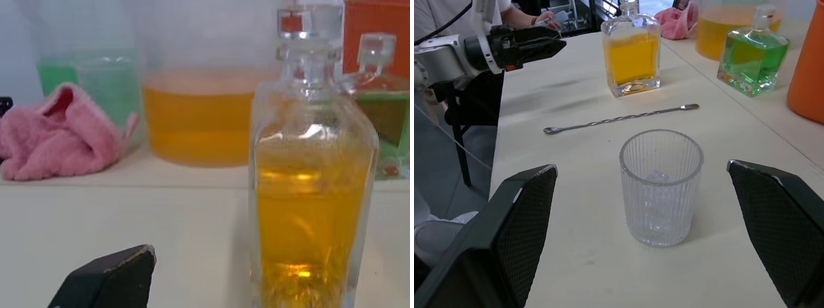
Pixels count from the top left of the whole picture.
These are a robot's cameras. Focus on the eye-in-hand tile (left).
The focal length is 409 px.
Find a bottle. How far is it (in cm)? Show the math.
Location: (310, 193)
Opposite edges: (249, 173), (374, 177)
Span in the image = √((374 - 249)² + (177 - 173)²) = 125 px
Actual span ≈ 5.6 cm
Depth = focal length × actual span / span in the image = 409 × 5.6 / 125 = 18.3 cm
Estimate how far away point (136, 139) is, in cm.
44.5
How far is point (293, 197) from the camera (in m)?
0.176
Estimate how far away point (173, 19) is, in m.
0.355
